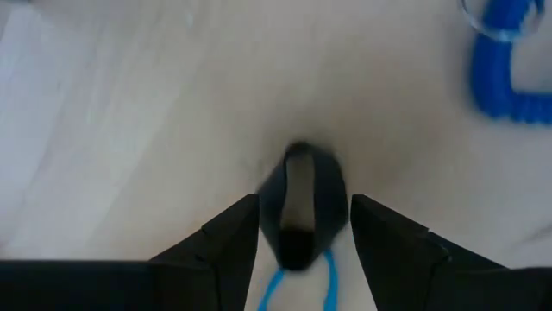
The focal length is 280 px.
From the wrist cam's point of view, where is the black clip at pixel x=300, y=203 relative to the gripper's aim, horizontally and vertically?
-> 0.2 centimetres to the left, 0.5 centimetres up
Distance of the black clip at pixel x=300, y=203 from the lens?
A. 21.8 centimetres
B. 10.2 centimetres
-> B.
